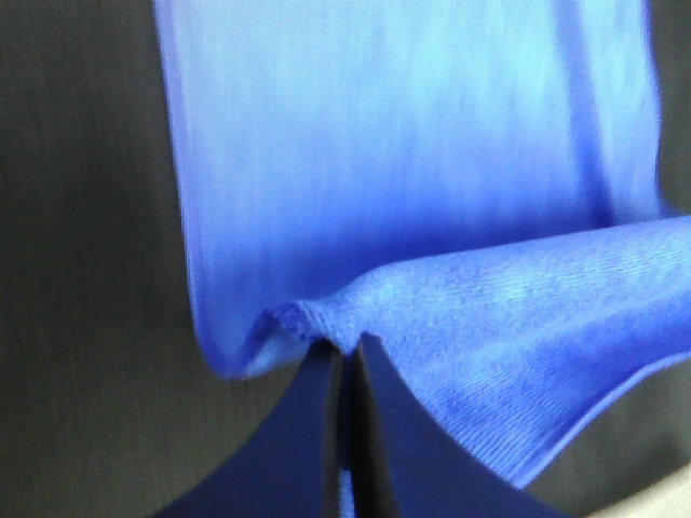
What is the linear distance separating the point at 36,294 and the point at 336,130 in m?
0.13

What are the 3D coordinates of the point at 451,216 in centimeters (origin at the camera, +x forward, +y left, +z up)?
(26.1, -5.3, 0.9)

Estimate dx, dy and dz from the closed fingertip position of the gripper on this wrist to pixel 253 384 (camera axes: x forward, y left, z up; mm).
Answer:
(88, 35, -27)

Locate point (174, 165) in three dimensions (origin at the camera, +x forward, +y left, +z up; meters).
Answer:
(0.193, 0.061, 0.025)

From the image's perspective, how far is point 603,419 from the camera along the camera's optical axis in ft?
1.11

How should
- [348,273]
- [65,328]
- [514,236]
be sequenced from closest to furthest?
[65,328] < [348,273] < [514,236]

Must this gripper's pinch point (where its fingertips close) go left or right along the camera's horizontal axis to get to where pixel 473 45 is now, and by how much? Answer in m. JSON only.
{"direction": "right", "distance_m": 0.066}

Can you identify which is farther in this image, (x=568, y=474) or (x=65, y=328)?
(x=568, y=474)

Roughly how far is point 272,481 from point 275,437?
0.01 meters

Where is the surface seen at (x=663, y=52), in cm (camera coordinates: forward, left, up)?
(38.5, -22.9, 13.1)

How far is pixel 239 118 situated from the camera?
206 millimetres

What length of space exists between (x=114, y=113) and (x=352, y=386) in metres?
0.13

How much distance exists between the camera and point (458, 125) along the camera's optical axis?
0.869ft

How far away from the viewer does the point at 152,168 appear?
18.9 centimetres

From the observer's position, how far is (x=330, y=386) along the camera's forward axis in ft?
0.30

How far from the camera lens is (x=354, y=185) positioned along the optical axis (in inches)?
9.17

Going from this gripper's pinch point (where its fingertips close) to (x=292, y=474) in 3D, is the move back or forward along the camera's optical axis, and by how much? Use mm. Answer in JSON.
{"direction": "back", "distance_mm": 53}

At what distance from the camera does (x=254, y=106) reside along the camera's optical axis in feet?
0.69

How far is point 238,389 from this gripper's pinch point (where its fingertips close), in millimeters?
98

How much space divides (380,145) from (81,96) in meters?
0.12

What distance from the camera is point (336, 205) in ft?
0.75

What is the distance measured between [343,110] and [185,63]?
0.225 feet

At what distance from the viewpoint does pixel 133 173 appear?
185mm

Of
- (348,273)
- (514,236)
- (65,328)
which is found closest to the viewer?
(65,328)

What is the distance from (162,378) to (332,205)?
0.09 m

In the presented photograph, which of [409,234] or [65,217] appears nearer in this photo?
[65,217]

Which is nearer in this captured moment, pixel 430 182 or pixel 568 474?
pixel 430 182
